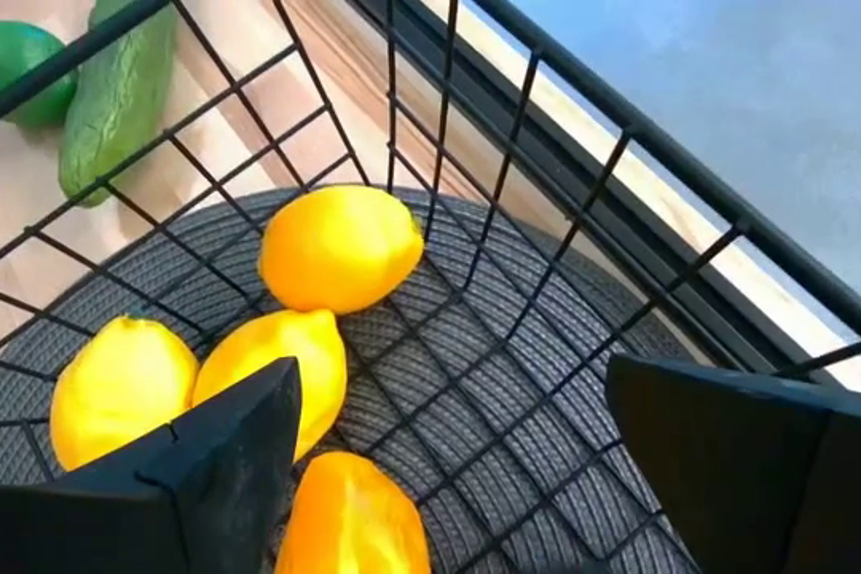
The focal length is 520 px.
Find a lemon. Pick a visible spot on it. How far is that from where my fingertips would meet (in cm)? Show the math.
Where the fingertips would meet: at (459, 376), depth ≈ 10.9 cm
Lemon: at (343, 239), depth ≈ 19.7 cm
Forward = object depth − fingertip depth = 19.7 − 10.9 = 8.8 cm
Right of the fingertips ≈ -3.6 cm
Down from the fingertips ≈ -3.7 cm
Distance = √(forward² + right² + down²) = √(8.8² + (-3.6)² + (-3.7)²) = 10.2 cm
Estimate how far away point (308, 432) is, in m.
0.19
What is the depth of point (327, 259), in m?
0.20
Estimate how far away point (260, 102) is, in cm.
29.2
